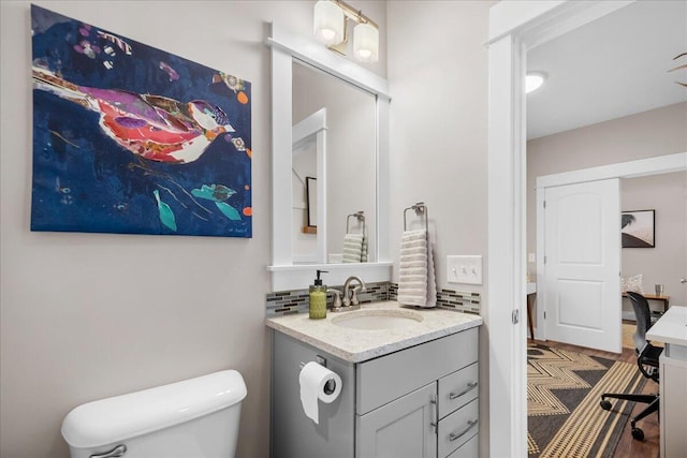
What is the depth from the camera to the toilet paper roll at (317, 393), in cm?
100.5
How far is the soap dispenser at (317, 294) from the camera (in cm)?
137.9
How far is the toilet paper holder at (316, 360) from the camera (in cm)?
108.5
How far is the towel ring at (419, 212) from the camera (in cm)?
168.4
